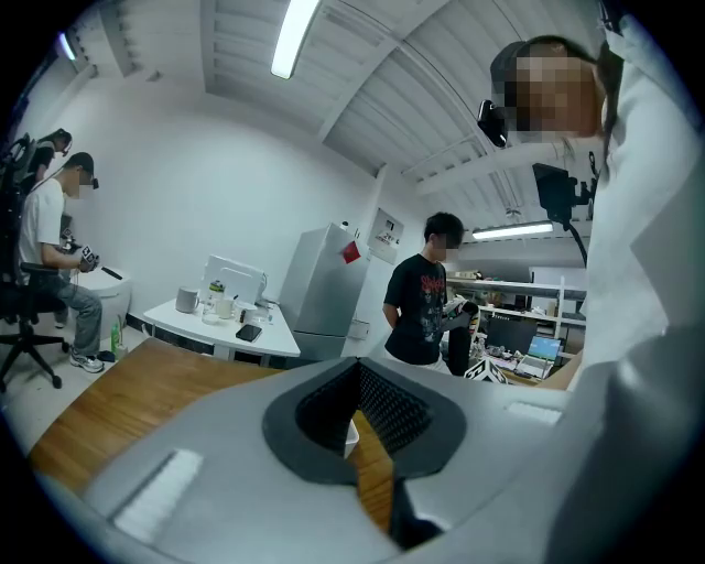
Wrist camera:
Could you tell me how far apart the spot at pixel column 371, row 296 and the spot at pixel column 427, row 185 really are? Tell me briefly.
Looks like 1.80 meters.
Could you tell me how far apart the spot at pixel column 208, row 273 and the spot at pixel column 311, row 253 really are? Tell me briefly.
Looks like 0.73 meters.
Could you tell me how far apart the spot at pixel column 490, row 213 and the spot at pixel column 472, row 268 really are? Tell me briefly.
Looks like 1.53 meters.
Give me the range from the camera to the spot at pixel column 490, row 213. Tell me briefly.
2.23 meters or so.
